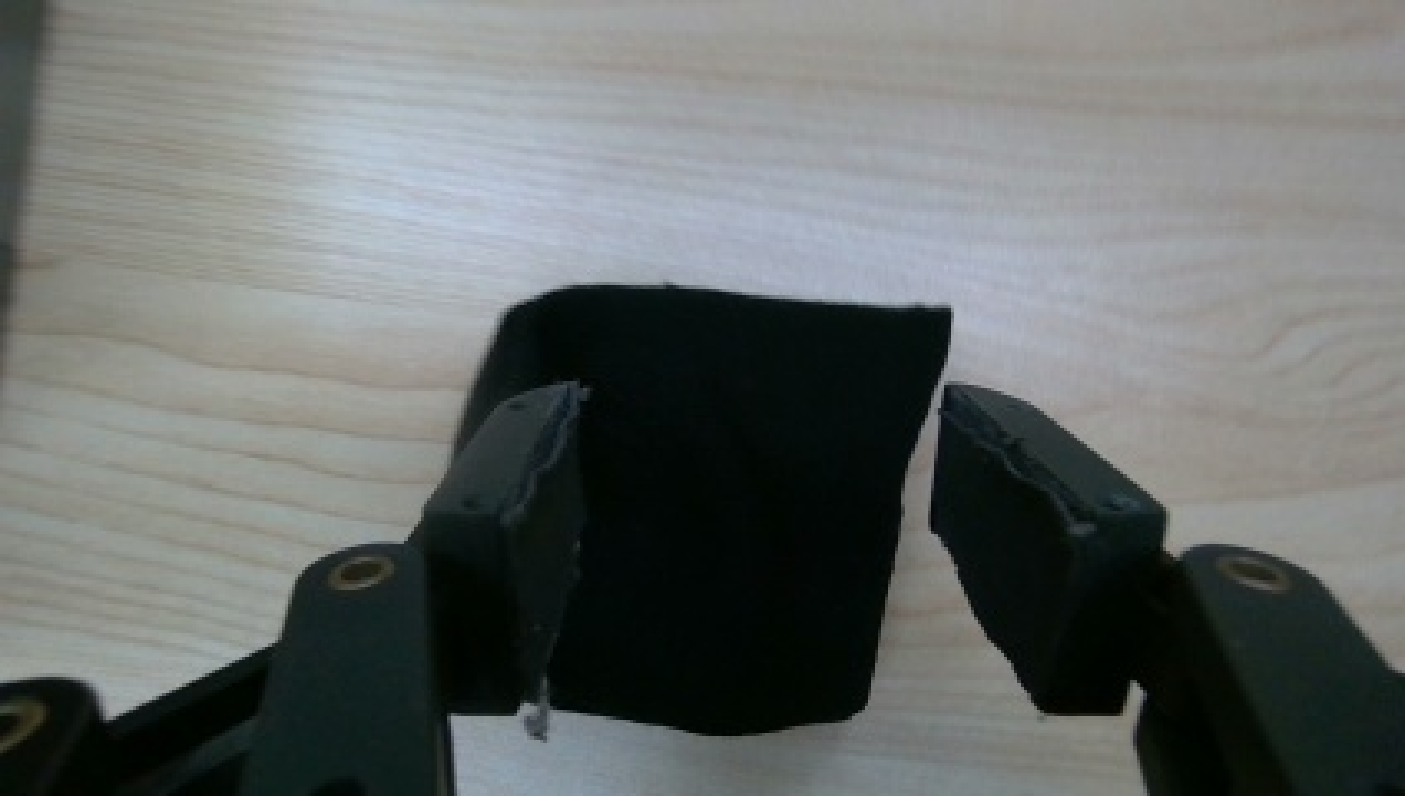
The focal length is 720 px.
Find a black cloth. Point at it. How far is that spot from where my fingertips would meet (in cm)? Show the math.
Where the fingertips would meet: at (758, 439), depth ≈ 11.2 cm
Black cloth: at (757, 406), depth ≈ 15.9 cm
Forward = object depth - fingertip depth = 15.9 - 11.2 = 4.7 cm
Right of the fingertips ≈ 0.3 cm
Down from the fingertips ≈ -0.5 cm
Distance = √(forward² + right² + down²) = √(4.7² + 0.3² + (-0.5)²) = 4.7 cm
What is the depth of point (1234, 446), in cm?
16.2
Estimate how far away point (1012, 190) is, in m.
0.163
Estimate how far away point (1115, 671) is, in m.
0.072
